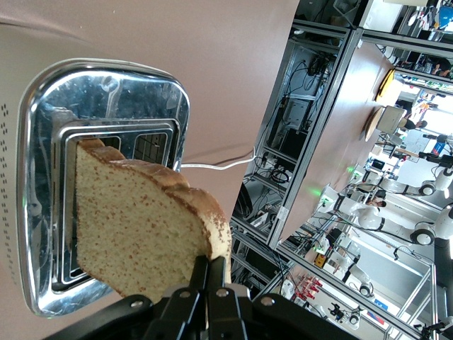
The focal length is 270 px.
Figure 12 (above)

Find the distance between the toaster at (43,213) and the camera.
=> 20.2 cm
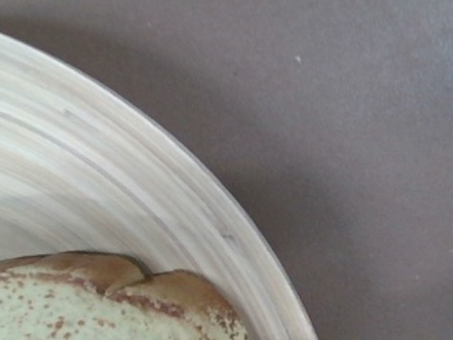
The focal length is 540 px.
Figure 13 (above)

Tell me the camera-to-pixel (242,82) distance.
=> 18.7 cm
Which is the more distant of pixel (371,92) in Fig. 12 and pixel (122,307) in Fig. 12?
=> Pixel (371,92) in Fig. 12
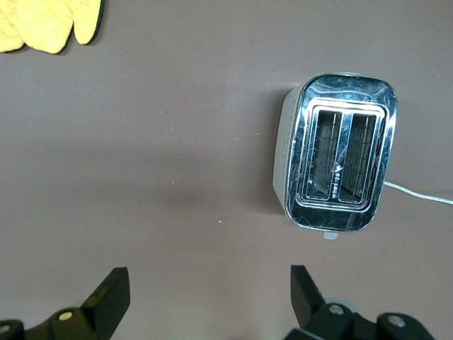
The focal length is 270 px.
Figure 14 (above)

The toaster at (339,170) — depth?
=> 42.4 cm
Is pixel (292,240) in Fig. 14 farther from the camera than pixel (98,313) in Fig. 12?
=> Yes
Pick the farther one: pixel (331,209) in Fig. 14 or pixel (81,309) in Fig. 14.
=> Pixel (331,209) in Fig. 14
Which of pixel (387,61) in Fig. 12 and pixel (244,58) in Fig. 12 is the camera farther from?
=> Pixel (387,61) in Fig. 12
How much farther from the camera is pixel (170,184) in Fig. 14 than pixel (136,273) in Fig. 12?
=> 43.1 cm
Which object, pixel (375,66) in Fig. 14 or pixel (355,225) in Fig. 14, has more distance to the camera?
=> Pixel (375,66) in Fig. 14
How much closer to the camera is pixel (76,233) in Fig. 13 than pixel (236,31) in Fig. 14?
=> 39.1 cm
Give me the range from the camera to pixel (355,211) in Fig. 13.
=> 18.6 cm
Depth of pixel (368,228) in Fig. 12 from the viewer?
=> 179.9 cm
